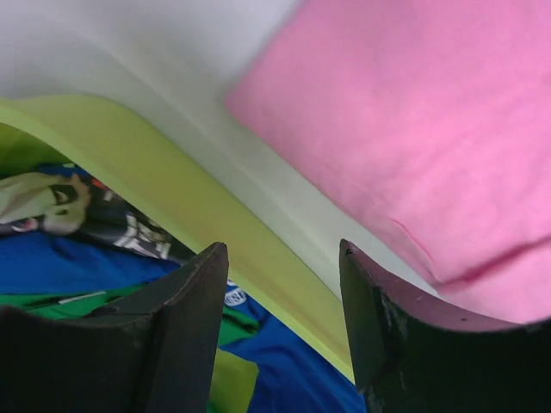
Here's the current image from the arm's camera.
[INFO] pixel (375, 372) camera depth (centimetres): 8.8
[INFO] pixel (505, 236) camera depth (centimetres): 22.2
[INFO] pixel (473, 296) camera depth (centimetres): 25.4
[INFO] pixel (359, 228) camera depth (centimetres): 24.3
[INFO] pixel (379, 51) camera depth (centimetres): 17.1
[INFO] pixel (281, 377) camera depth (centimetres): 34.0
